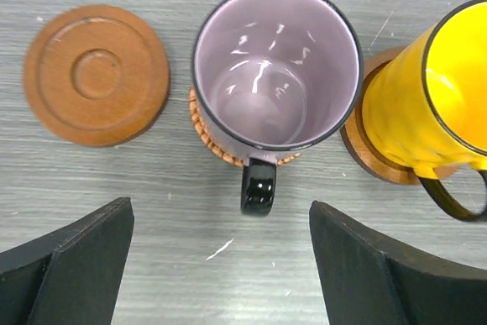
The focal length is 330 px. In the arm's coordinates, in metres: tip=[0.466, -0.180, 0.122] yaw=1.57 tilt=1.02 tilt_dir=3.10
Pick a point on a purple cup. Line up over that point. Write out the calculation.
Purple cup: at (278, 62)
Where the gripper would land: (214, 209)
Gap right in the image ≈ 0.046 m
Gap up in the image ≈ 0.109 m
Image right, in the arm's axes = (cos(yaw), sin(yaw)) = (cos(1.57), sin(1.57)) = (0.001, 1.000)
Image up, in the arm's axes = (-sin(yaw), cos(yaw)) = (-1.000, 0.001)
Move = gap right * image right + gap up * image up = 0.046 * (0.001, 1.000) + 0.109 * (-1.000, 0.001) = (-0.109, 0.046) m
New position = tip + move = (0.466, -0.180) + (-0.109, 0.046) = (0.357, -0.134) m
Distance to move = sqrt((-0.109)^2 + 0.046^2) = 0.118 m
Lined up before the move (within 0.02 m)? 0.118 >= 0.02, so no
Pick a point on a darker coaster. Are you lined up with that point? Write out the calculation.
Darker coaster: at (360, 147)
Where the gripper would land: (214, 209)
Gap right in the image ≈ 0.110 m
Gap up in the image ≈ 0.047 m
Image right, in the arm's axes = (cos(yaw), sin(yaw)) = (cos(1.57), sin(1.57)) = (0.001, 1.000)
Image up, in the arm's axes = (-sin(yaw), cos(yaw)) = (-1.000, 0.001)
Move = gap right * image right + gap up * image up = 0.110 * (0.001, 1.000) + 0.047 * (-1.000, 0.001) = (-0.047, 0.110) m
New position = tip + move = (0.466, -0.180) + (-0.047, 0.110) = (0.419, -0.070) m
Distance to move = sqrt((-0.047)^2 + 0.110^2) = 0.120 m
Lined up (within 0.02 m)? 0.120 >= 0.02, so no
